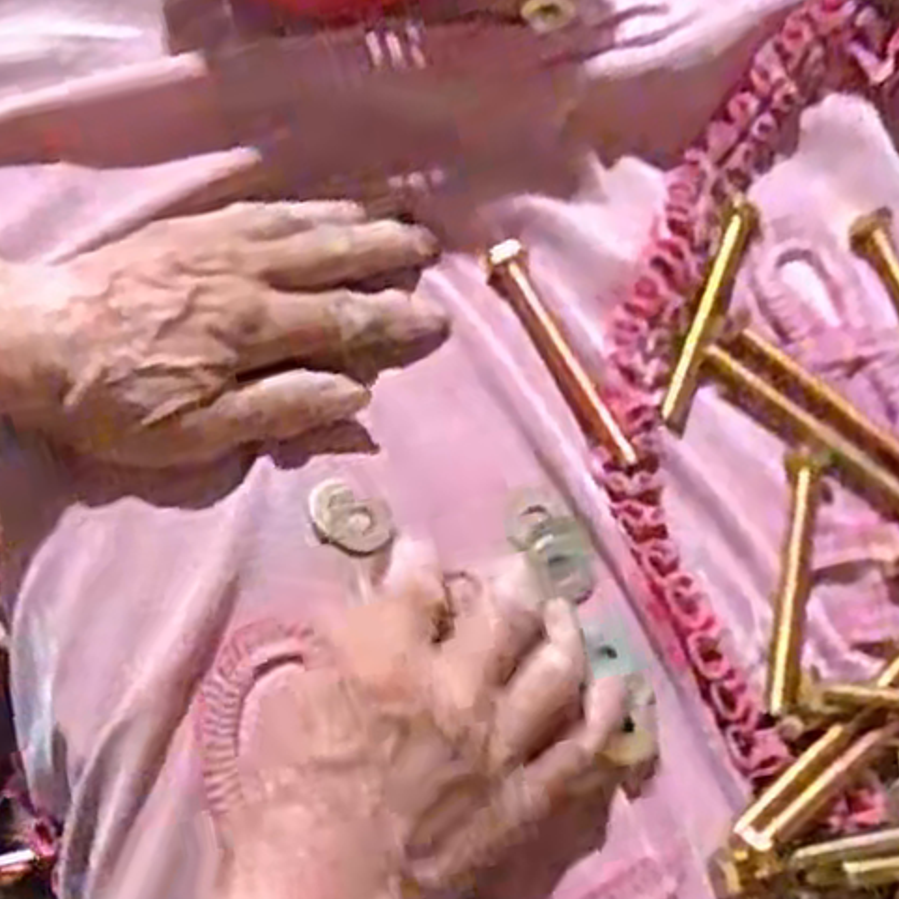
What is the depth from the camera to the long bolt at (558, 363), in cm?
52.0
